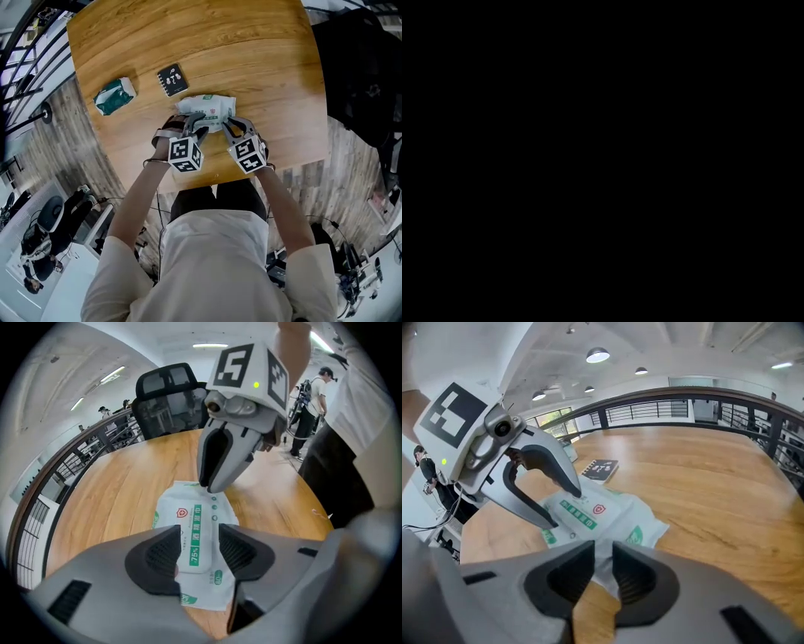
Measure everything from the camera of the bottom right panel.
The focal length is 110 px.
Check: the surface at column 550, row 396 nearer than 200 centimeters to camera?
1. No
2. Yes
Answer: 1.
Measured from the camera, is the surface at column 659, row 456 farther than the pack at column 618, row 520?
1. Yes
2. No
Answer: 1.
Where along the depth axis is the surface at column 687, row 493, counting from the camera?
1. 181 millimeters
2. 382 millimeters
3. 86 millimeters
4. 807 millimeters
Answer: 1.
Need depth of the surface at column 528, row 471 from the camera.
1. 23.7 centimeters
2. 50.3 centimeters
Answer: 2.
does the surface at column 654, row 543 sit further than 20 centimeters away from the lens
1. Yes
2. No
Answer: 2.
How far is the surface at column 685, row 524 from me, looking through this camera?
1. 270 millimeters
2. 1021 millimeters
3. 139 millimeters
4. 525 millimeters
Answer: 3.
